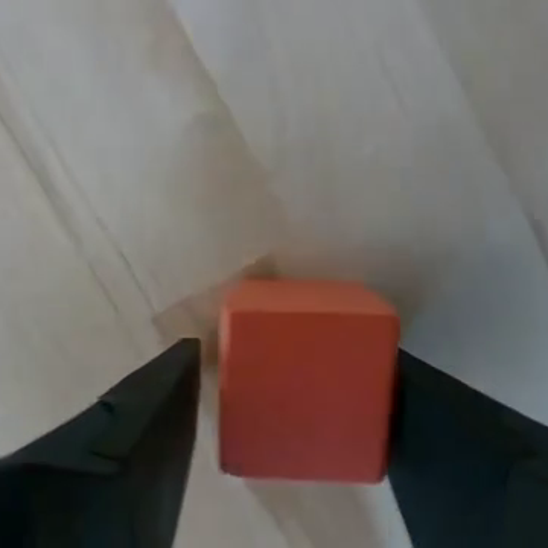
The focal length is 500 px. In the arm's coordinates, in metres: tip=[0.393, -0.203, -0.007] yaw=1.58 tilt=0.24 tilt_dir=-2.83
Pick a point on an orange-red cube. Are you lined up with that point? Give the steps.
Orange-red cube: at (305, 398)
Spot straight below the gripper: (290, 364)
Gap right in the image ≈ 0.002 m
Gap up in the image ≈ 0.001 m
Image right, in the arm's axes = (cos(yaw), sin(yaw)) = (cos(1.58), sin(1.58)) = (-0.009, 1.000)
Image up, in the arm's axes = (-sin(yaw), cos(yaw)) = (-1.000, -0.009)
Move = gap right × image right + gap up × image up = 0.002 × (-0.009, 1.000) + 0.001 × (-1.000, -0.009) = (-0.001, 0.002) m
Goal = tip + move = (0.393, -0.203) + (-0.001, 0.002) = (0.392, -0.201) m
Distance to move = √((-0.001)² + 0.002²) = 0.002 m
Lined up (within 0.02 m)? 0.002 < 0.02, so yes
